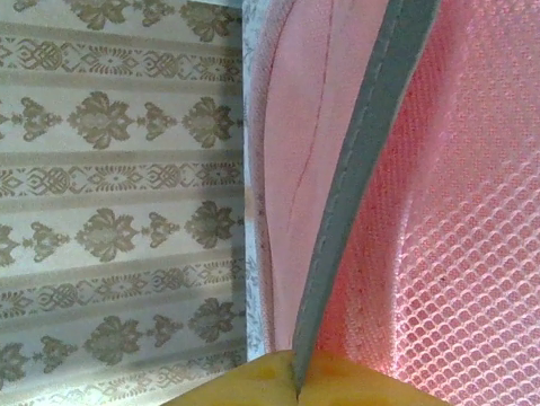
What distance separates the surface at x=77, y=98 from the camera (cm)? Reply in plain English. Seen from the camera, the surface at x=77, y=98 lies at a depth of 52.3 cm.
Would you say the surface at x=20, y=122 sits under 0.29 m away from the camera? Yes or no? no
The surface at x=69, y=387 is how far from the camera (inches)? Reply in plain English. Seen from the camera, the surface at x=69, y=387 lies at a depth of 22.2 in.
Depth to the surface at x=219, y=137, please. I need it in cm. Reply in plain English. From the lens, the surface at x=219, y=137 is about 61.3 cm away.
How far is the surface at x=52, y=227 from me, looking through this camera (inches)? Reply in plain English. The surface at x=52, y=227 is at a depth of 20.9 in.
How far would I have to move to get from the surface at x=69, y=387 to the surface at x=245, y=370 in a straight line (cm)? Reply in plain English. The surface at x=245, y=370 lies at a distance from the surface at x=69, y=387 of about 58.0 cm.
